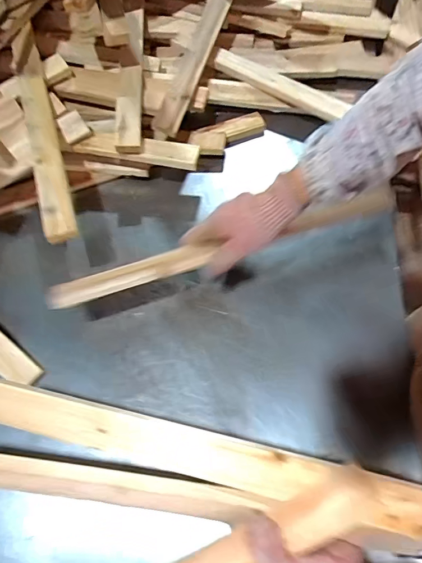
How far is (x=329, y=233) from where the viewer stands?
60.2 centimetres

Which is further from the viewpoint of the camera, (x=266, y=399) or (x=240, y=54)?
(x=240, y=54)

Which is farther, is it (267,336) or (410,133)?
(267,336)

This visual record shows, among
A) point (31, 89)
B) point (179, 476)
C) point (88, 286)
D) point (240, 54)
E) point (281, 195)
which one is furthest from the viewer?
point (240, 54)

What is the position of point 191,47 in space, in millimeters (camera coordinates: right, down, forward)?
(-37, -428, 720)

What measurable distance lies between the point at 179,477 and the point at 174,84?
0.616 m

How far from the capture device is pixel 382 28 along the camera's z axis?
74.4 centimetres

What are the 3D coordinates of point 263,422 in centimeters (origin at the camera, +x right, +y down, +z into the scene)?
(6.7, 17.9, 49.9)

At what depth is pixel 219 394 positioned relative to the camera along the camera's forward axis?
1.700 feet

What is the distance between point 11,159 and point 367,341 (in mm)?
520

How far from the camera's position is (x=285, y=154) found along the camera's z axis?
68.3 centimetres

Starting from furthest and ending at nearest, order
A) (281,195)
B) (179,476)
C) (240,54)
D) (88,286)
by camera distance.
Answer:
(240,54)
(88,286)
(281,195)
(179,476)

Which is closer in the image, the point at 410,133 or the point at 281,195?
the point at 410,133

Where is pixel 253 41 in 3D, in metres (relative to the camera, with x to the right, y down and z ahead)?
(0.084, -0.466, 0.765)

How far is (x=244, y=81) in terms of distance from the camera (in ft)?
2.254

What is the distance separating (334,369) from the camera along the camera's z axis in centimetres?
51.1

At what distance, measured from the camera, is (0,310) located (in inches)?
22.70

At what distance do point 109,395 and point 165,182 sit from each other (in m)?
0.361

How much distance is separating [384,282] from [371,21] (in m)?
0.547

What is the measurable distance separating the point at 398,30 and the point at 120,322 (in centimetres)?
74.1

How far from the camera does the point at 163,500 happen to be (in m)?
0.370

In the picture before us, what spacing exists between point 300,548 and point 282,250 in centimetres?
38.6

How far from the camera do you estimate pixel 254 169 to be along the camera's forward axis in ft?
2.218
